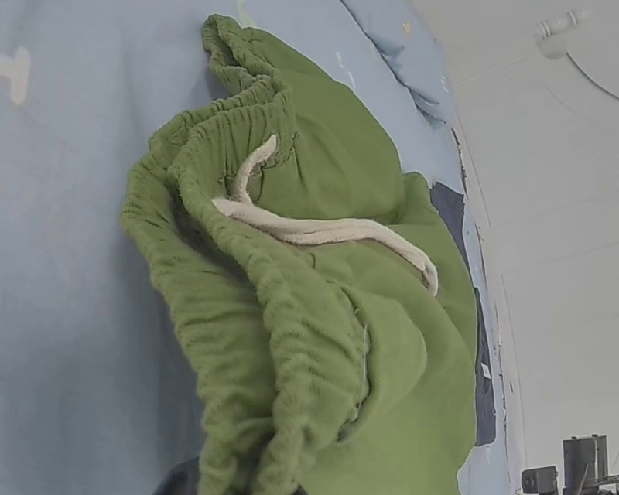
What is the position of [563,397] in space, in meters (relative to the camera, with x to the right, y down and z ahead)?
(0.591, 0.330, 0.829)

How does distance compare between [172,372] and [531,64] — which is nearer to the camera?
[172,372]

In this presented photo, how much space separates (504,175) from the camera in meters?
1.12

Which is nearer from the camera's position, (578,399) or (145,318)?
(145,318)

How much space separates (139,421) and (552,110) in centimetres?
132.3

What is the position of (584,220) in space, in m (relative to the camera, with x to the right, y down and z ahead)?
(0.699, -0.068, 0.942)

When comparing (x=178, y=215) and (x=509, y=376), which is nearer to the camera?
(x=178, y=215)

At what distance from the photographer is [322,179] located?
0.767 feet

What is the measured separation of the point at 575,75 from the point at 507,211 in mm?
492

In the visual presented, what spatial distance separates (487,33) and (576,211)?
80.8 cm

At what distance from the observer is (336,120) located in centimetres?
27.1

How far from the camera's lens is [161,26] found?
0.20 m

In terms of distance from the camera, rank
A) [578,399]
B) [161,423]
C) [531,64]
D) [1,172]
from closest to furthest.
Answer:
[1,172]
[161,423]
[578,399]
[531,64]

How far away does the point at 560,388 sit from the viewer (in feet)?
2.76

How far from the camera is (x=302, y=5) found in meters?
0.41

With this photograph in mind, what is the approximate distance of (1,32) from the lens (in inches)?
4.38

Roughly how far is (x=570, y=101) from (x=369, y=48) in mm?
789

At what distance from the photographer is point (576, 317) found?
87.9cm

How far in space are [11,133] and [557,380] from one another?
106.3cm

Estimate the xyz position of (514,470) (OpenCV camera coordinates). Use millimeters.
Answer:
(481, 491, 806)

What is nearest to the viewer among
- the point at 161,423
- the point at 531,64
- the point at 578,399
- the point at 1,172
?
the point at 1,172

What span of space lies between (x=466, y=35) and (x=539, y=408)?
4.337 ft

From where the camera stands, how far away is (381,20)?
0.67 metres
